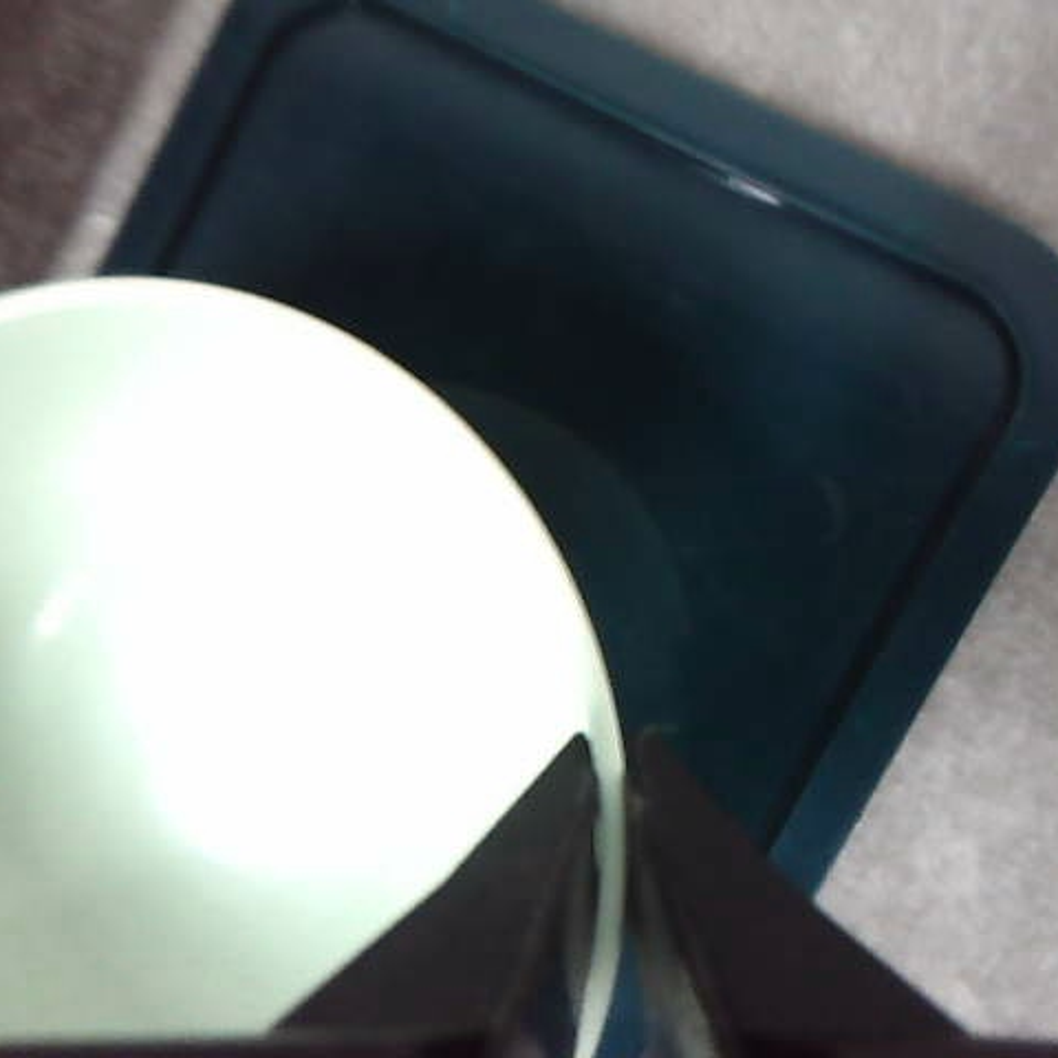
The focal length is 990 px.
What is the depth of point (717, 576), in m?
0.164
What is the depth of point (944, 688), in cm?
16.4
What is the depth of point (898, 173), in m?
0.156
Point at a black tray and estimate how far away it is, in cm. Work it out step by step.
Position in the image: (779, 380)
Endpoints: (170, 135), (979, 598)
Span in pixels = √((979 - 170)² + (598 - 135)²) = 932 px
Physical span ≈ 15.7 cm
Distance from the camera = focal length × physical span / span in pixels = 990 × 15.7 / 932 = 16.7 cm
